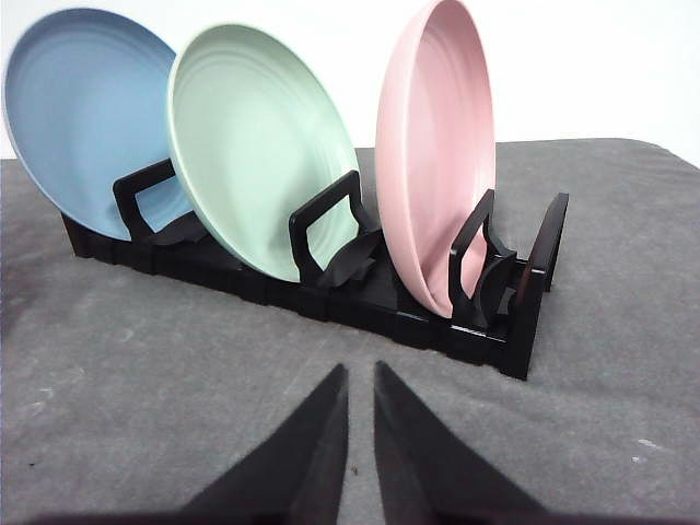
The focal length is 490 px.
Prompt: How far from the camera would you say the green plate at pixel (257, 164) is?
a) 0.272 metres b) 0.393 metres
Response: b)

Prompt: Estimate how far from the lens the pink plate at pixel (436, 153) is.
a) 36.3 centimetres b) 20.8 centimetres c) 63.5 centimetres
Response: a)

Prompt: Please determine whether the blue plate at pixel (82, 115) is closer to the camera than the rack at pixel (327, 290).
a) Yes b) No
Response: b)

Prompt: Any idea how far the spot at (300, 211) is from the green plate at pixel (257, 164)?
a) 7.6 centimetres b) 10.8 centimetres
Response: a)

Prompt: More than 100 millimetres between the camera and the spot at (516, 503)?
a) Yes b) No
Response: b)

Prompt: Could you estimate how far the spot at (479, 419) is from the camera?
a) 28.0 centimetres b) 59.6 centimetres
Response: a)

